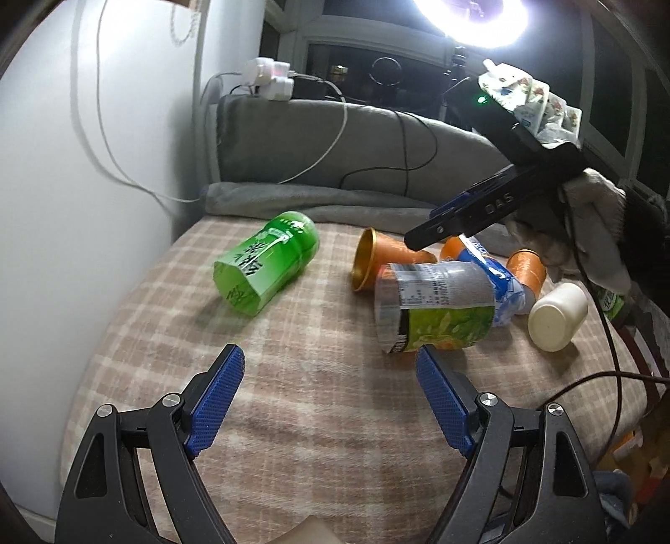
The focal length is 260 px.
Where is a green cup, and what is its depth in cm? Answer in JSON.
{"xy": [268, 262], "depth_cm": 23.0}
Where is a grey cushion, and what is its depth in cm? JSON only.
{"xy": [307, 132], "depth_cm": 36.8}
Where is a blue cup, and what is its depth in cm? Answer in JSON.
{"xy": [498, 285], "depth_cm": 24.1}
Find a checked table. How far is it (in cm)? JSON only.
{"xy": [293, 419], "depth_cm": 16.6}
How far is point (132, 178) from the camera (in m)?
0.255
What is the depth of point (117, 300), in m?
0.256
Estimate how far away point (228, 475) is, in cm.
12.3
